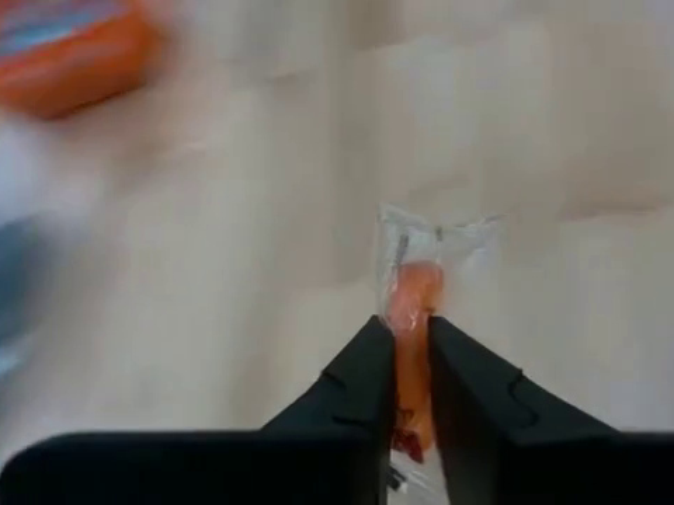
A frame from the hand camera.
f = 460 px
distance from camera to the orange-wrapped candy located at 413,300 (cm): 10.5
the spot at 73,330 z distance from camera (cm): 25.5
the spot at 608,122 depth estimate (cm): 19.7
